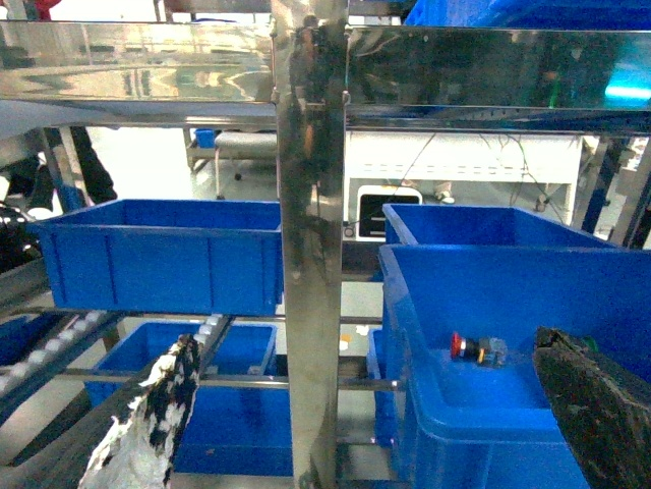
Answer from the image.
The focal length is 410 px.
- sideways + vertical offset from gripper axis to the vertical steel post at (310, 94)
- 0.020 m to the left, 0.034 m up
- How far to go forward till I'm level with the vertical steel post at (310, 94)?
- 0.148 m
